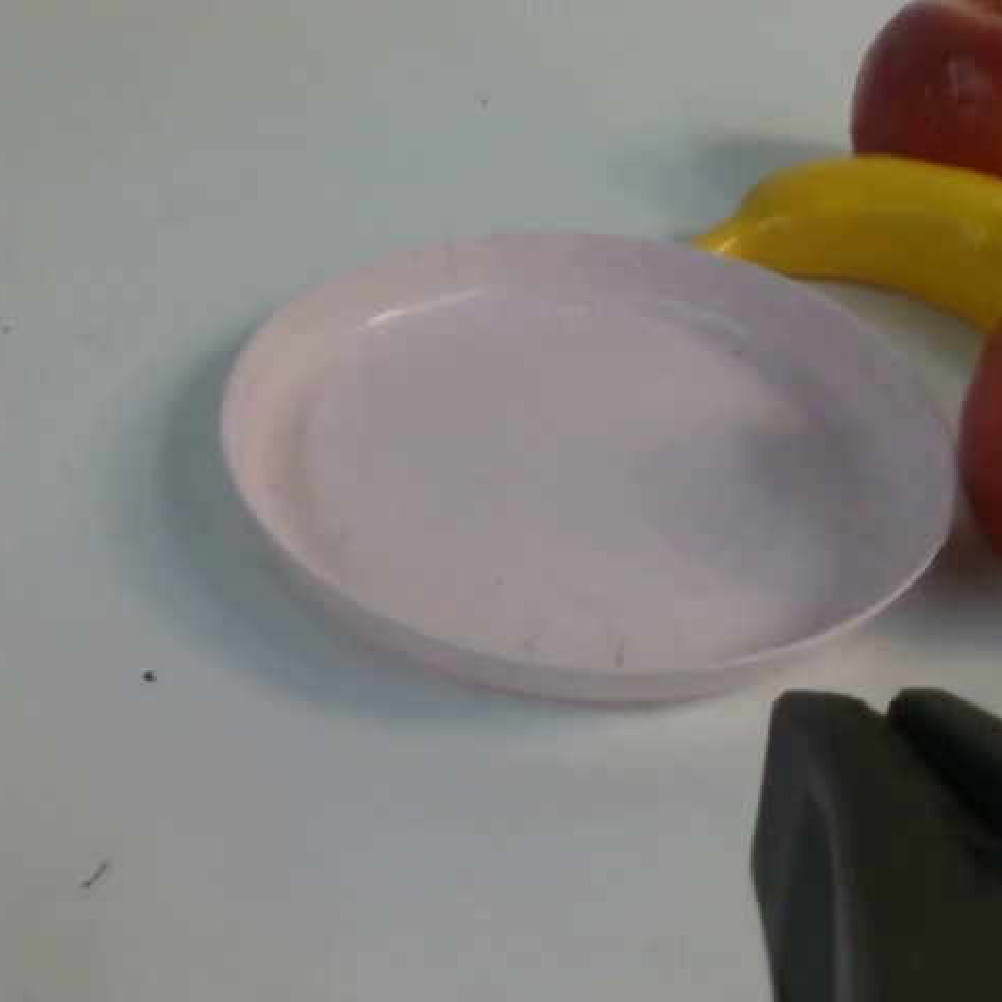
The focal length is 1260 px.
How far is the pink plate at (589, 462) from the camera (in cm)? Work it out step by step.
Actual size ≈ 18.0 cm
Opposite edges: (219, 428), (954, 505)
Size in pixels = sqrt((954 - 219)^2 + (505 - 428)^2) = 739 px
Distance = focal length * actual size / size in pixels = 1260 * 18.0 / 739 = 30.7 cm
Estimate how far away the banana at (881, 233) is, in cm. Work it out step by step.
Actual size ≈ 3.8 cm
Opposite edges: (867, 285), (902, 160)
Size in pixels = sqrt((902 - 867)^2 + (285 - 160)^2) = 130 px
Distance = focal length * actual size / size in pixels = 1260 * 3.8 / 130 = 36.8 cm
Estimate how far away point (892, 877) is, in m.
0.079
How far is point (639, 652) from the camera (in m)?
0.286
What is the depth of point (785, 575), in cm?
30.6
